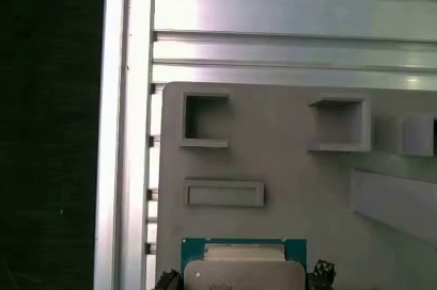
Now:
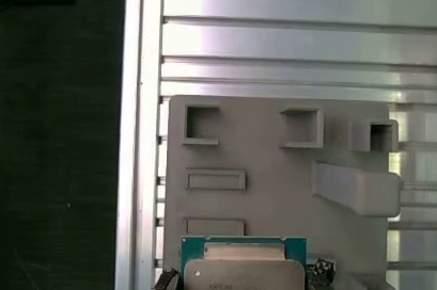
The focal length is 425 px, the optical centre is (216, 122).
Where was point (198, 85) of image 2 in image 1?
[200, 70]
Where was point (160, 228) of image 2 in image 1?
[151, 257]
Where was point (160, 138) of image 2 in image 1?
[152, 138]
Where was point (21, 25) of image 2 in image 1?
[10, 16]
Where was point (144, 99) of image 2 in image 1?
[131, 88]
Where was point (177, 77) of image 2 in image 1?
[174, 59]
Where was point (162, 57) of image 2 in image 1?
[155, 33]
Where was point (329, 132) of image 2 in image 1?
[374, 131]
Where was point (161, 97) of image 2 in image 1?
[153, 85]
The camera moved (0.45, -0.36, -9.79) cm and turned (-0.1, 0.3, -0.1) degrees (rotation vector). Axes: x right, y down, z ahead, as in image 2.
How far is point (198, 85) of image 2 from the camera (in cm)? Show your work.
Same point in image 1: (200, 70)
Lens distortion: small
Without the rotation = (200, 70) rotated by (0.1, -0.3, 0.1) degrees = (198, 69)
Disparity in y = 69 - 85 = -16 px
Pixels from centre = 69 - 122 = -53 px
Depth = (focal length · move down - pixels from centre · move ahead) / disparity = (425 · (-0.36) - (-53) · (-9.79)) / (-16) = (-153 - 518.87) / (-16) = -671.87 / (-16) = 42.0 cm
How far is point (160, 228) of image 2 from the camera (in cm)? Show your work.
Same point in image 1: (151, 257)
Lens distortion: small
Without the rotation = (151, 257) rotated by (0.1, -0.3, 0.1) degrees = (149, 256)
Disparity in y = 256 - 228 = 28 px
Pixels from centre = 256 - 122 = 134 px
Depth = (focal length · move down - pixels from centre · move ahead) / disparity = (425 · (-0.36) - 134 · (-9.79)) / 28 = (-153 - (-1311.86)) / 28 = 1158.86 / 28 = 41.4 cm
